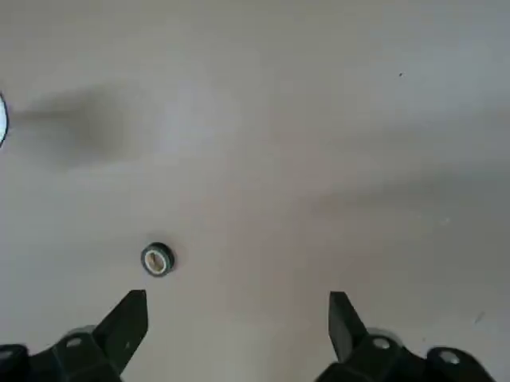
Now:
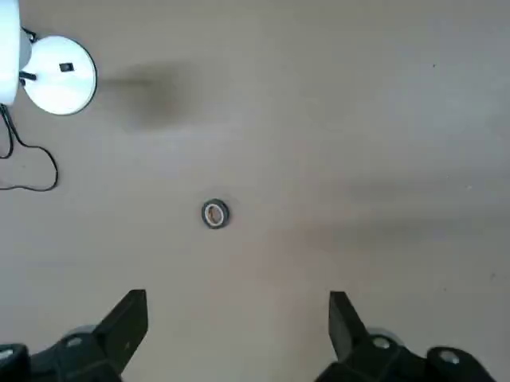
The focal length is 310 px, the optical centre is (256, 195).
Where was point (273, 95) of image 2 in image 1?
[211, 123]
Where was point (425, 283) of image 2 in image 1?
[402, 328]
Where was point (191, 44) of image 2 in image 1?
[111, 67]
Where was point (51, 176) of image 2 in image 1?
out of view
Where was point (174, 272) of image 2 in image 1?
hidden
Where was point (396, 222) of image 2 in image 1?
[364, 262]
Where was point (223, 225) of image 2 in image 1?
[168, 272]
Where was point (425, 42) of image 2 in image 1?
[390, 48]
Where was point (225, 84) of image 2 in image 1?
[155, 112]
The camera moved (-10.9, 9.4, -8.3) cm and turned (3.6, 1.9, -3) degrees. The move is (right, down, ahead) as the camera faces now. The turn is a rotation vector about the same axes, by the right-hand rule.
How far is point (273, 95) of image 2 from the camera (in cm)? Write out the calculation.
Same point in image 1: (211, 123)
Lens distortion: small
Without the rotation = (211, 123) rotated by (-3.6, -1.9, 3) degrees = (204, 140)
Shift in x = 204 - 273 = -69 px
Pixels from centre = 204 - 256 = -52 px
Depth = (focal length × move right - pixels from centre × move ahead) / shift = (310 × (-10.9) - (-52) × (-8.3)) / (-69) = (-3379 - 431.6) / (-69) = -3810.6 / (-69) = 55.2 cm
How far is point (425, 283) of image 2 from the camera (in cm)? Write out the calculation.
Same point in image 1: (402, 328)
Lens distortion: small
Without the rotation = (402, 328) rotated by (-3.6, -1.9, 3) degrees = (386, 357)
Shift in y = 357 - 283 = 74 px
Pixels from centre = 357 - 195 = 162 px
Depth = (focal length × move down - pixels from centre × move ahead) / shift = (310 × 9.4 - 162 × (-8.3)) / 74 = (2914 - (-1344.6)) / 74 = 4258.6 / 74 = 57.5 cm
